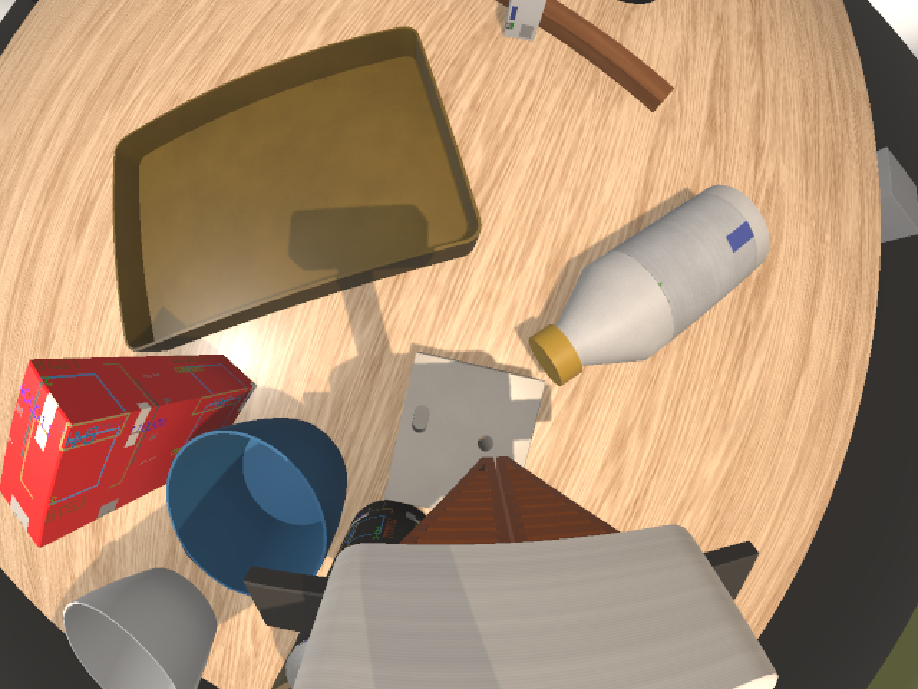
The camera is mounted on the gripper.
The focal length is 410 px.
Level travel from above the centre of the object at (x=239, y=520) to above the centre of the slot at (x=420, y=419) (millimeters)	91
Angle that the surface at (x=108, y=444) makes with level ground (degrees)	90
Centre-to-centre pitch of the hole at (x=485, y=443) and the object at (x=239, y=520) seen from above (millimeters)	118
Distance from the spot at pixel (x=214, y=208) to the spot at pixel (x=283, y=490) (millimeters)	187
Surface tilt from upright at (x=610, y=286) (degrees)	45
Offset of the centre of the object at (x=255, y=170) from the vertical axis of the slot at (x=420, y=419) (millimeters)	167
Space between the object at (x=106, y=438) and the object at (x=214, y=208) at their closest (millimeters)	15
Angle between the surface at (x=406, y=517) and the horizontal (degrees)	90
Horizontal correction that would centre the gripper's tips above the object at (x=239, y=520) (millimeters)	116
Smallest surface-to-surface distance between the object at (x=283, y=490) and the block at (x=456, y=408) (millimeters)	22
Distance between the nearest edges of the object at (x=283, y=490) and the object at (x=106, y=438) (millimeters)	7
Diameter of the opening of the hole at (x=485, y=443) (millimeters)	8
